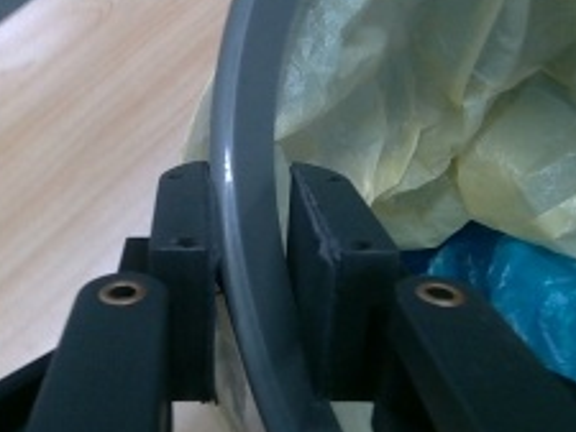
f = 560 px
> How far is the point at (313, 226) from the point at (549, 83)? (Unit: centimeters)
Around 19.3 centimeters, point to point.
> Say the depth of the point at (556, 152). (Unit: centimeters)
It's roughly 24.1 centimeters from the lens.
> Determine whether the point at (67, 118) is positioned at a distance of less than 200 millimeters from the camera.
nope
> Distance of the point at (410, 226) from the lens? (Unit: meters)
Depth: 0.267 meters.
